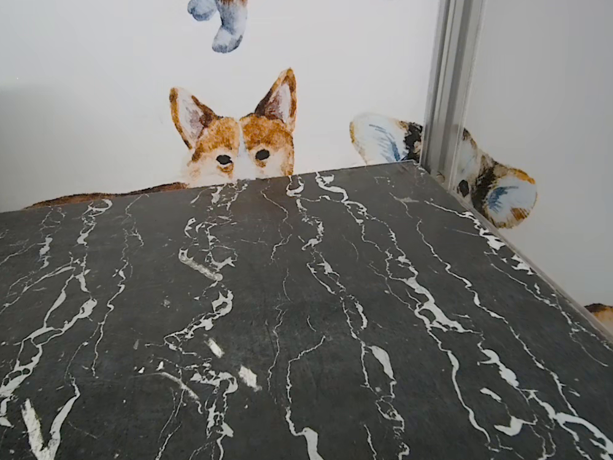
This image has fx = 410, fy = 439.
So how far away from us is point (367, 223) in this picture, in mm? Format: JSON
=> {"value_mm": 404}
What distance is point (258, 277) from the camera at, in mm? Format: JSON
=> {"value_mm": 338}
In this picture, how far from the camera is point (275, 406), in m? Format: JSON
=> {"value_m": 0.239}
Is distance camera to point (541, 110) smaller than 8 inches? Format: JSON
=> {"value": false}
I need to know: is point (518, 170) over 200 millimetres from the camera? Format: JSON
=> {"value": true}
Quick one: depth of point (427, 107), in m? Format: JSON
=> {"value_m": 0.534}
